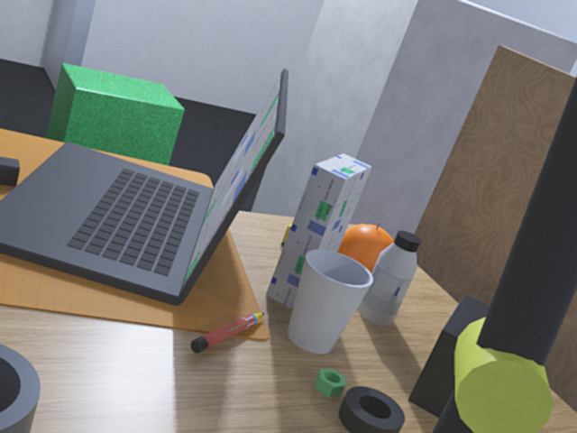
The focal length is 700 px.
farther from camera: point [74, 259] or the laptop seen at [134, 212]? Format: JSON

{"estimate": "laptop seen at [134, 212]"}

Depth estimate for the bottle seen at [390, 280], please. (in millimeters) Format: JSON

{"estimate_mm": 824}

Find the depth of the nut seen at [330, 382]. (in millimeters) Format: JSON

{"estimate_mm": 672}

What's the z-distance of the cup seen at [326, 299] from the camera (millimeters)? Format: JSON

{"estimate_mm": 704}

